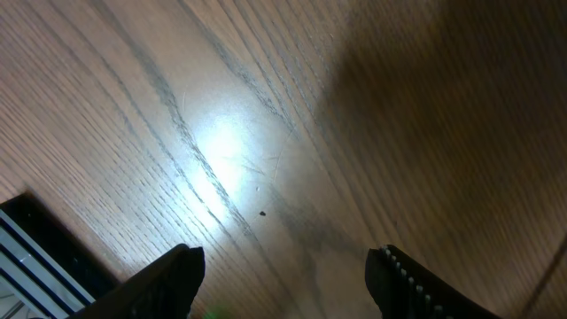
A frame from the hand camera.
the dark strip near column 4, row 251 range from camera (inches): 9.0
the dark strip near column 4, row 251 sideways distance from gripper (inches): left by 8.8
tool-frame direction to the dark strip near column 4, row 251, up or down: down
